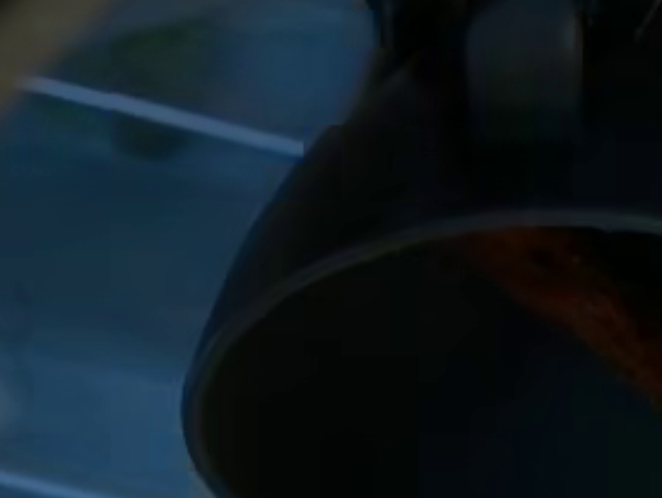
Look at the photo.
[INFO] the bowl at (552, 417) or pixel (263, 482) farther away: The bowl at (552, 417)
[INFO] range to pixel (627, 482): 14.3 centimetres
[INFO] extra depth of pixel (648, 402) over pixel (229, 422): 2.9 centimetres
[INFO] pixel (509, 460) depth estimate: 15.3 centimetres
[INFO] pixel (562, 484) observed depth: 14.9 centimetres
